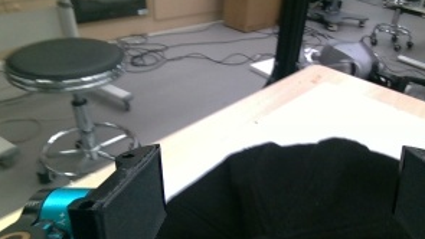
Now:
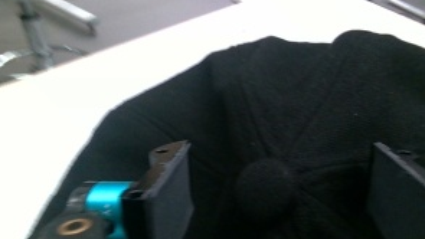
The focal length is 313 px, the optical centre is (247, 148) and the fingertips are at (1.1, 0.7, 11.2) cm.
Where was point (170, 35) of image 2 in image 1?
[198, 129]
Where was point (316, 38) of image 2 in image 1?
[309, 136]
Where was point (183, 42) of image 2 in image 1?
[208, 135]
